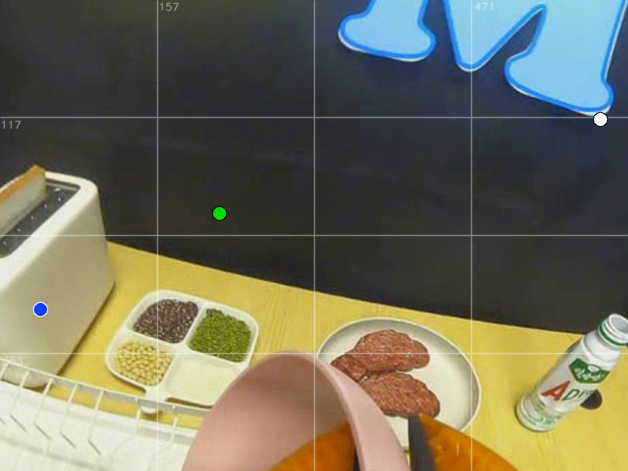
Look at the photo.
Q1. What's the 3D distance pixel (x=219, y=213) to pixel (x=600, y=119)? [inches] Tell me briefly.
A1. 21.5 inches or so.

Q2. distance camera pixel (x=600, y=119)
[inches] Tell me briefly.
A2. Estimated at 18.9 inches.

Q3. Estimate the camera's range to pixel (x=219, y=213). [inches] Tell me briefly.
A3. Around 25.0 inches.

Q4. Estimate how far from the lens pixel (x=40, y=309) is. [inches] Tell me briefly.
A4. Depth: 15.4 inches.

